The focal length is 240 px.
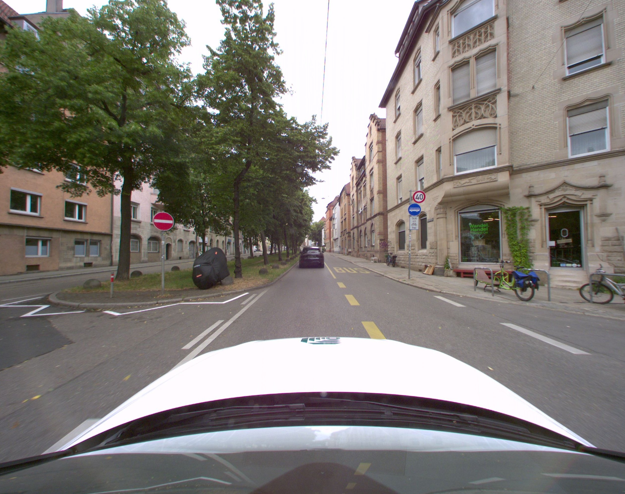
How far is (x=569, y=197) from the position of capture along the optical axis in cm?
959

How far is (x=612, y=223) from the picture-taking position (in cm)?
878

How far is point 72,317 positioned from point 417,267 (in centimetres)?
1536

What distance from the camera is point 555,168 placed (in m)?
9.80

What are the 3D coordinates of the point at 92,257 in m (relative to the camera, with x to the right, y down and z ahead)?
(-18.32, 0.84, 20.38)

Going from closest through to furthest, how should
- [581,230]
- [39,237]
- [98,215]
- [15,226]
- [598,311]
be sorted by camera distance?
[598,311] < [581,230] < [15,226] < [39,237] < [98,215]

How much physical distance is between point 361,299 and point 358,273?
779cm

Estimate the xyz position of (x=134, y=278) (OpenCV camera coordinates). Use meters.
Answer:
(-8.45, 1.49, 11.58)

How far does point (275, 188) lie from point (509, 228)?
1064 centimetres

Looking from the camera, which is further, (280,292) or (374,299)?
(280,292)

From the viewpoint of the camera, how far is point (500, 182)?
33.8ft

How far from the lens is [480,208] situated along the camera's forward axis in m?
11.6

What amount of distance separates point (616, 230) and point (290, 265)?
16.8 meters

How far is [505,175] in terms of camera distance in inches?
402

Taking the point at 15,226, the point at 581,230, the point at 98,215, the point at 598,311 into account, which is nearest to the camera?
the point at 598,311

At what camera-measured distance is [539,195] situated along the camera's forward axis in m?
10.1

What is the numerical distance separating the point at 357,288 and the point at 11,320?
9.33 meters

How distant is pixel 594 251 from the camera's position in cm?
905

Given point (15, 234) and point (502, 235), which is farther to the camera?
point (15, 234)

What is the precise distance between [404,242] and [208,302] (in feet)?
48.9

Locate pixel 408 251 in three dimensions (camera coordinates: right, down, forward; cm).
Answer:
(669, 28, 1646)

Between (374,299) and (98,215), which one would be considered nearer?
(374,299)

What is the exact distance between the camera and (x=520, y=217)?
10492 millimetres
